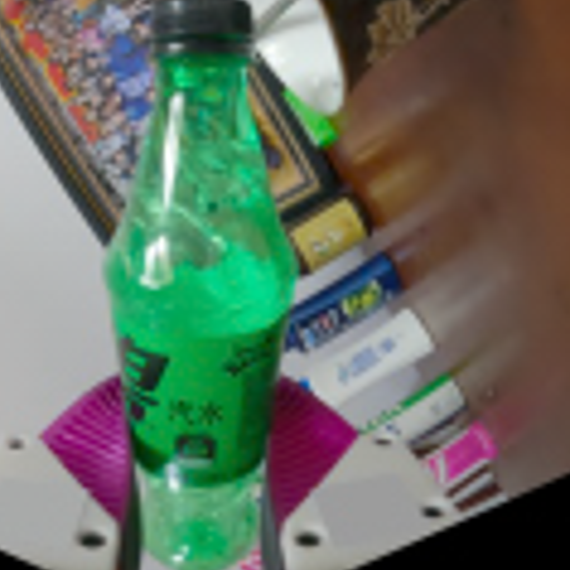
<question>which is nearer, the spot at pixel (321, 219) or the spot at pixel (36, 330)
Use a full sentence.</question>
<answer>In the depth comparison of the spot at pixel (321, 219) and the spot at pixel (36, 330), the closer one is the spot at pixel (321, 219).</answer>
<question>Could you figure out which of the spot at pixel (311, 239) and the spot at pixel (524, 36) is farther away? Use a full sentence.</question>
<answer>For the spot at pixel (311, 239) versus the spot at pixel (524, 36), the deeper object is the spot at pixel (311, 239).</answer>
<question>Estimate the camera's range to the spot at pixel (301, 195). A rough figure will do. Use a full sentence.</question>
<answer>The distance between the camera and the spot at pixel (301, 195) comes out to 59 centimeters.</answer>
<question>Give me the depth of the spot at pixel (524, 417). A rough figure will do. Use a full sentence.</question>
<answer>The camera sees the spot at pixel (524, 417) at a depth of 35 centimeters.</answer>
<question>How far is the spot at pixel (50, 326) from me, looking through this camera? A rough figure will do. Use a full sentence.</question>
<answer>The range from the camera to the spot at pixel (50, 326) is 69 centimeters.</answer>
